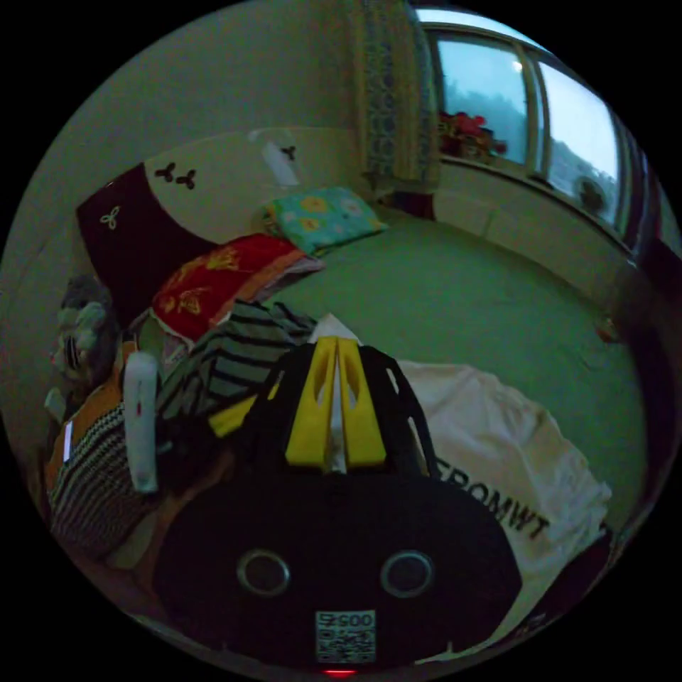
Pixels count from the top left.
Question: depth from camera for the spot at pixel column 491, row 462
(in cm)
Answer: 29.6

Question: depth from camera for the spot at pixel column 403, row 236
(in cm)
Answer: 105.0

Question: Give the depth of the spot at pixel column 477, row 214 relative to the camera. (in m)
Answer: 1.052

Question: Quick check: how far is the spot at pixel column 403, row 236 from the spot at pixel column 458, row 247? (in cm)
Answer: 33.8

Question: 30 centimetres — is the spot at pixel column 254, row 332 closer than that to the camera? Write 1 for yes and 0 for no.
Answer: 0

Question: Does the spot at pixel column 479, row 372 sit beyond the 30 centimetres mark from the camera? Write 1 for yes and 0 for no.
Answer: 1

